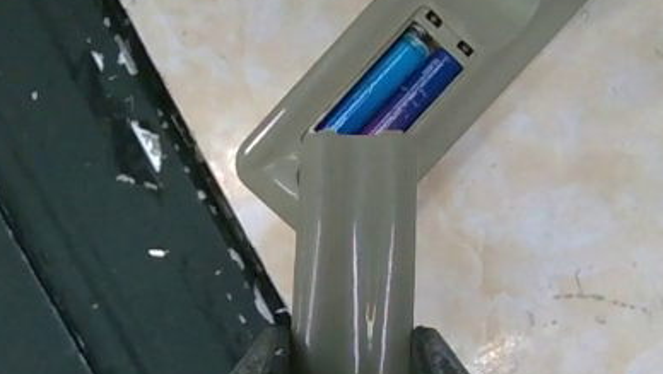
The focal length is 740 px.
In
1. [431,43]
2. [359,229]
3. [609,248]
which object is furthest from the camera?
[609,248]

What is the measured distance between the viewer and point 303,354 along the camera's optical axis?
140 mm

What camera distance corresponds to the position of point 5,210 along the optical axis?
250 millimetres

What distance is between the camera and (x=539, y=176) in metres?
0.25

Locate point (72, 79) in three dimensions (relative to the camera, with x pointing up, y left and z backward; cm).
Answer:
(3.5, 8.4, -25.0)

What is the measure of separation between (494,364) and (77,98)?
16.6 cm

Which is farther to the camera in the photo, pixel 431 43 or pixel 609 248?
pixel 609 248

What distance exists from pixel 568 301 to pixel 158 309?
139mm

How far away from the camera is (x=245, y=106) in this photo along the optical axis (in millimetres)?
249

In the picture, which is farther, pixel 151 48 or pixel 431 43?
pixel 151 48

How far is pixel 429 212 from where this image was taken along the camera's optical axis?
24.8 cm

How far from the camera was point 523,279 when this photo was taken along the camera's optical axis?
247mm

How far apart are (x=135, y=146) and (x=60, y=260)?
4.6 centimetres

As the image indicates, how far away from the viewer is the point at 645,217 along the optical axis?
0.24 metres

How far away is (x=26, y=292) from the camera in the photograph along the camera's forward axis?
9.70 inches

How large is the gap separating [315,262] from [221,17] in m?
0.13

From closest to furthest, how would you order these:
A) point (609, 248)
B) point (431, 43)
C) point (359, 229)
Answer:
1. point (359, 229)
2. point (431, 43)
3. point (609, 248)

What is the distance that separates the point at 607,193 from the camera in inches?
9.67

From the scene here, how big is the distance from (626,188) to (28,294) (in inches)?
7.97

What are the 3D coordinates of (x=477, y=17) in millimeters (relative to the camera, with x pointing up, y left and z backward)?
(52, -45, -229)

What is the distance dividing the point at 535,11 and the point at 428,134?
0.177 feet

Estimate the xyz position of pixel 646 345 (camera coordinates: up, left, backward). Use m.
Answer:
(-0.055, -0.110, -0.246)

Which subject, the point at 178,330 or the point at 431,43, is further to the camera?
the point at 178,330
